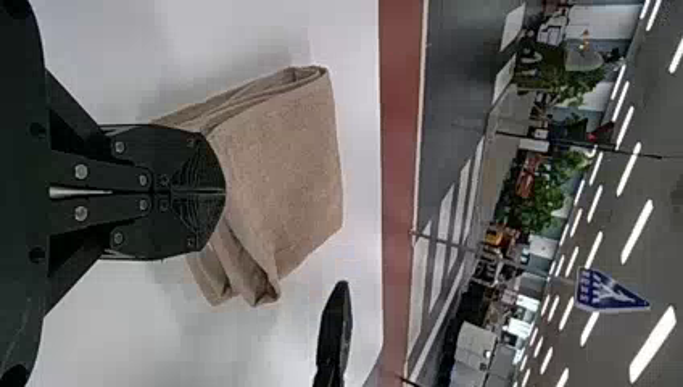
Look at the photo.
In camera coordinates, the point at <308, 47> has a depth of 38 centimetres.
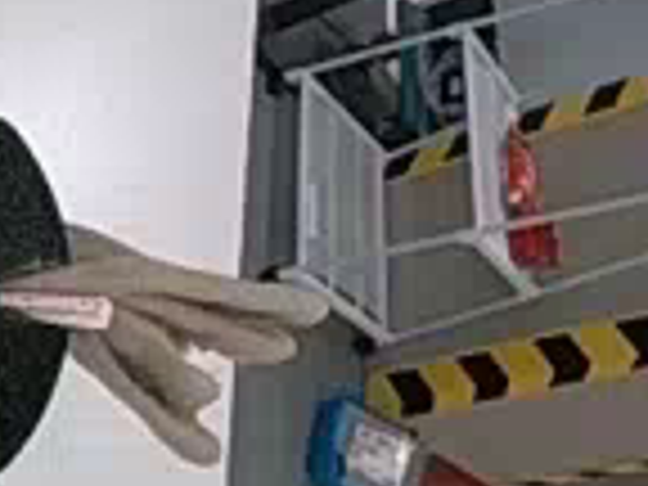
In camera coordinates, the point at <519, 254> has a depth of 204 centimetres.
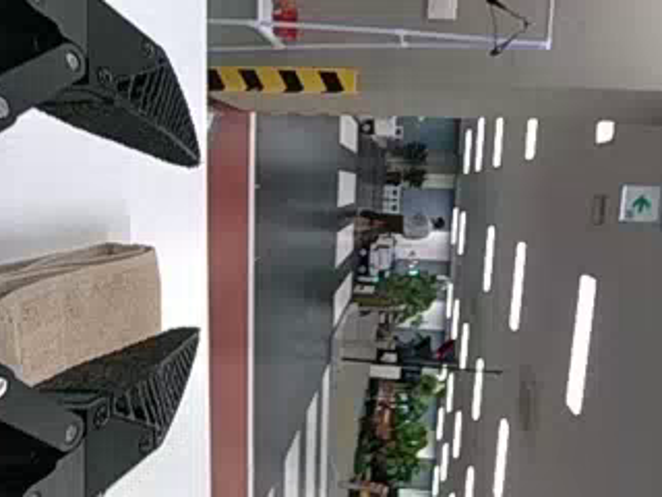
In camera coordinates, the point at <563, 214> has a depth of 459 centimetres.
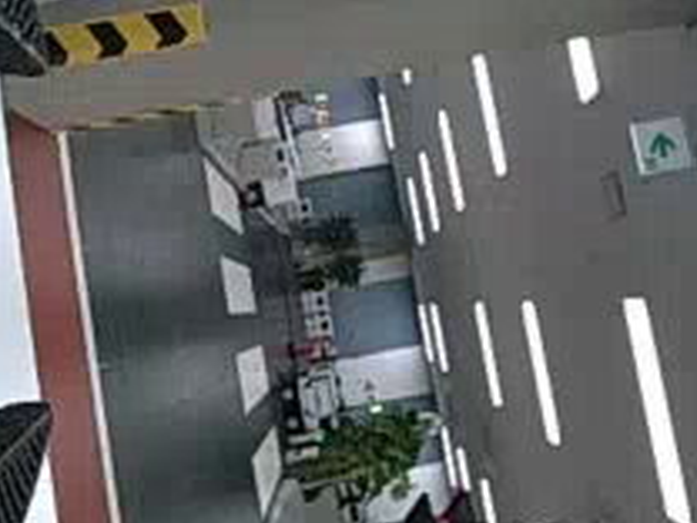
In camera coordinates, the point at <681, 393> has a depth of 378 centimetres.
